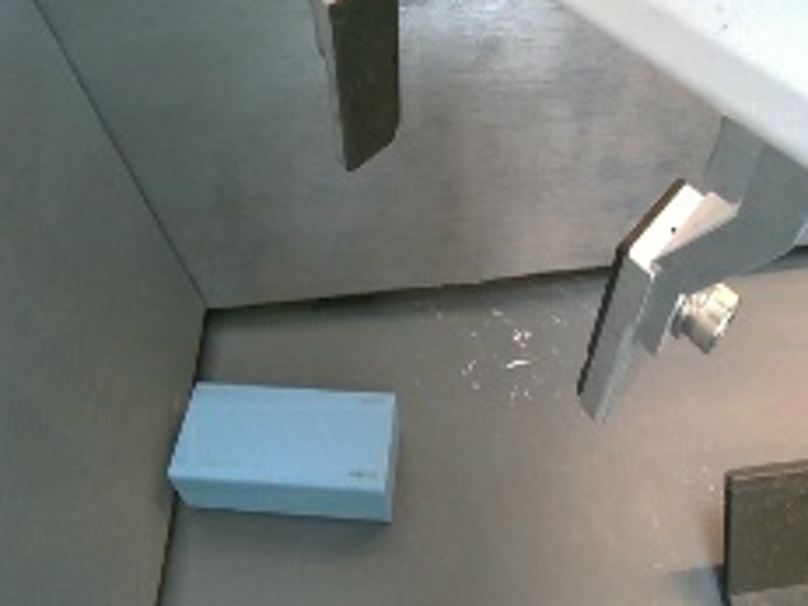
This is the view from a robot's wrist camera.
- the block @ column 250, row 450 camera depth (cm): 25.2
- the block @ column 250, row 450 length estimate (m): 0.100
